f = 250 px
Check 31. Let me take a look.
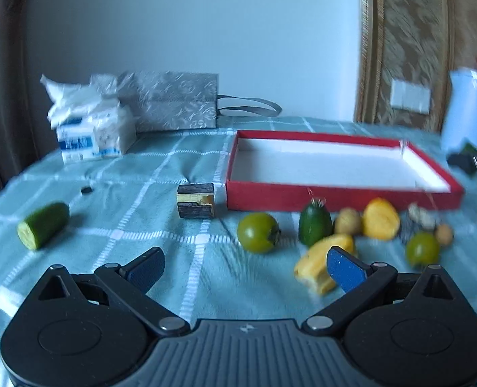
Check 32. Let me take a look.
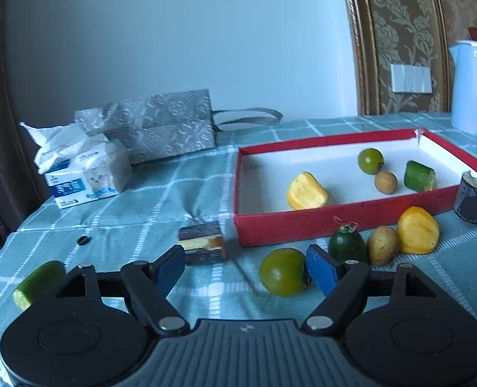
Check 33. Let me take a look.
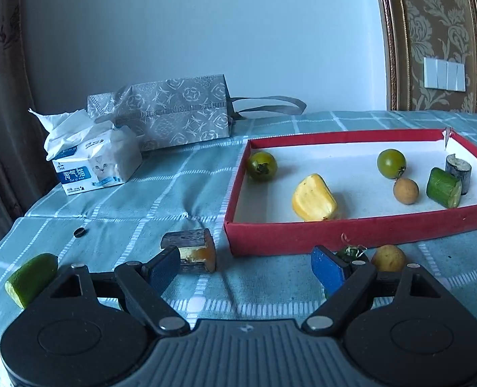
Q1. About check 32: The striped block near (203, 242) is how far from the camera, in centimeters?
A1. 19.4 cm

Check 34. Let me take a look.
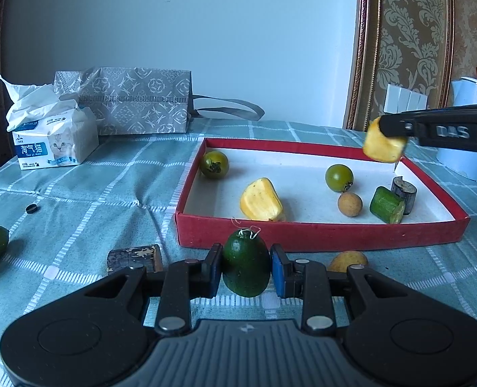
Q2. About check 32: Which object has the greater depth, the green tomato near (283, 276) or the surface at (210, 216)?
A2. The surface at (210, 216)

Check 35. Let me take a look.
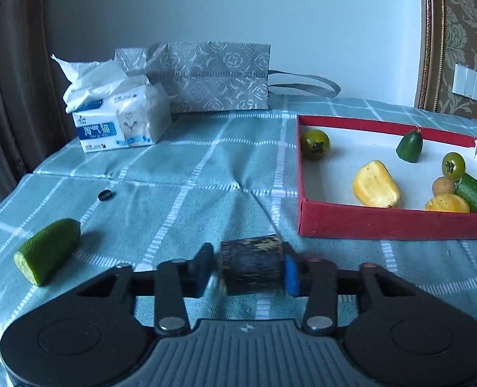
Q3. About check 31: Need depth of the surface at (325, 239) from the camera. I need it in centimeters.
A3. 19.3 cm

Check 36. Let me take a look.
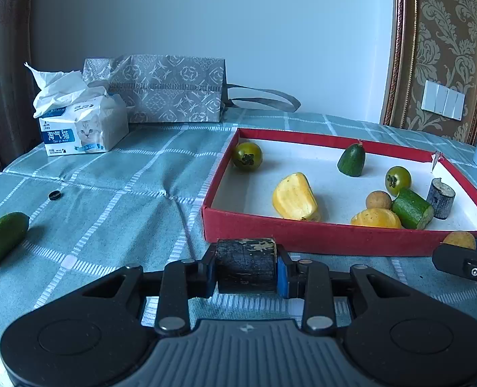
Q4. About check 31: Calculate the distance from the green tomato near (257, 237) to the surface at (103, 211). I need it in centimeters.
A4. 18.2 cm

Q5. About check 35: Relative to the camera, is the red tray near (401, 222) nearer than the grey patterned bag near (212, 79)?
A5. Yes

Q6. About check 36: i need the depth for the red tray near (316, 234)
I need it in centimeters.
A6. 16.9 cm

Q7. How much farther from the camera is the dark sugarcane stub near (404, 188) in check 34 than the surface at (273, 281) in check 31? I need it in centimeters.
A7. 7.4 cm

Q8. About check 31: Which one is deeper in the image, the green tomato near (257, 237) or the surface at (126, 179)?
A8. The surface at (126, 179)

